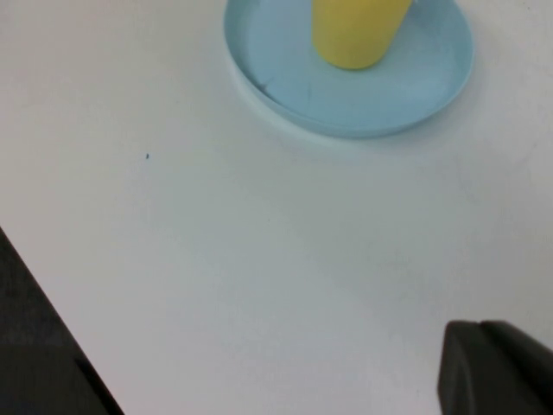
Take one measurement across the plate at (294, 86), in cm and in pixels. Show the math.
Real span: about 16.4 cm
Edges: (239, 69), (470, 69)
Span in the image = 470 - 239 = 231 px
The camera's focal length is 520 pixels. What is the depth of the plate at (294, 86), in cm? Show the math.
Distance from the camera = focal length * real span / span in the image = 520 * 16.4 / 231 = 36.9 cm
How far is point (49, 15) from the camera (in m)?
0.391
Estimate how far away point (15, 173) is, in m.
0.332
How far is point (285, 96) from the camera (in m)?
0.365
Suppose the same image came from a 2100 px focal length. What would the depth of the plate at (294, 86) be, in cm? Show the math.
Distance from the camera = focal length * real span / span in the image = 2100 * 16.4 / 231 = 149.1 cm
